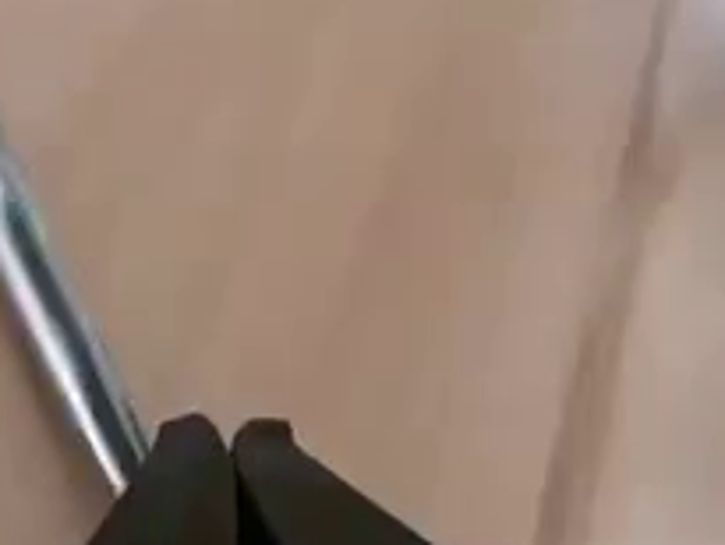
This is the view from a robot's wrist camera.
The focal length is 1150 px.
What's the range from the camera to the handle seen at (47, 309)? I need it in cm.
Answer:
13.3 cm
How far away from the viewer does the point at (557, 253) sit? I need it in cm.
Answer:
20.3 cm
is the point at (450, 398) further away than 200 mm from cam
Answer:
no
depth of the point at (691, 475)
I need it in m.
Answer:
0.205 m
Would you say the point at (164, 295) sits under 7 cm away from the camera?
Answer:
no
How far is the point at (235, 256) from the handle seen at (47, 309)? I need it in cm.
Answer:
3.1 cm
